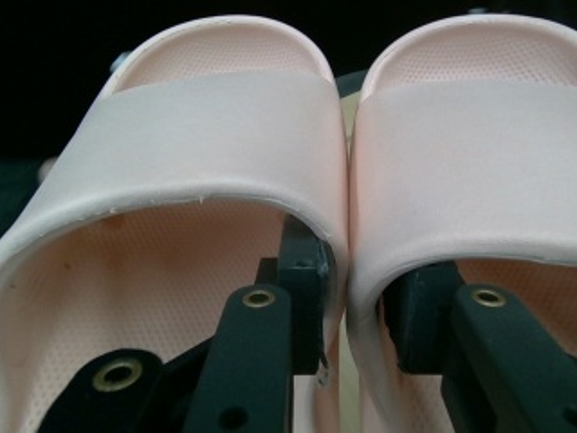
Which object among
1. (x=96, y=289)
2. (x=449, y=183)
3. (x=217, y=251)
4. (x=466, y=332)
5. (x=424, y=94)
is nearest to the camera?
(x=466, y=332)

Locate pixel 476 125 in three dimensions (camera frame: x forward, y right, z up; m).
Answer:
(0.091, 0.046, 0.022)

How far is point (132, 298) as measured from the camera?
15.3 centimetres

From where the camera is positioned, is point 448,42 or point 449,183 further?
point 448,42

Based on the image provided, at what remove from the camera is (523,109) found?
9.3cm

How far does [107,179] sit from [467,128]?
8.4 cm

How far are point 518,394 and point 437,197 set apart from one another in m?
0.044

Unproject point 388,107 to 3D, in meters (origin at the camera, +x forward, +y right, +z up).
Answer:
(0.118, 0.031, 0.034)

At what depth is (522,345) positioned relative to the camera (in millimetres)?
53

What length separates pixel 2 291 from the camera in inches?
3.69

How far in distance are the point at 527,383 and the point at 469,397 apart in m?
0.020

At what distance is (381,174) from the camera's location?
0.096m

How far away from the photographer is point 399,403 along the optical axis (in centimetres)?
10.6

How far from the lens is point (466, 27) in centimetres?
14.8

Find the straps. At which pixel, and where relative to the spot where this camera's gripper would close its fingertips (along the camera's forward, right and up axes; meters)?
(208, 136), offset (-0.015, -0.037, 0.026)

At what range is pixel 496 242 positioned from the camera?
0.070 metres

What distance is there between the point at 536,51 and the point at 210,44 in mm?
137

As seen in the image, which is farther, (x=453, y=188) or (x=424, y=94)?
(x=424, y=94)
